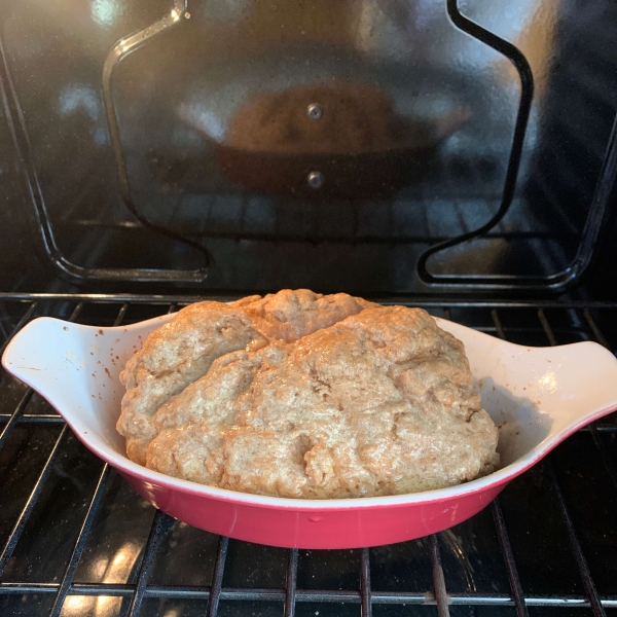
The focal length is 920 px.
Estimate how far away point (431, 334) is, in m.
0.495
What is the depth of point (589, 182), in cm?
57.5
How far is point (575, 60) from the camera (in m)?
0.543
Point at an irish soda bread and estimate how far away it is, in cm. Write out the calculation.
Location: (305, 398)
Edges: (126, 389), (491, 420)
Apparent size = √((491 − 126)² + (420 − 389)²) = 366 px
Real size ≈ 19.0 cm
Distance = focal length × real size ÷ apparent size = 920 × 19.0 ÷ 366 = 47.8 cm
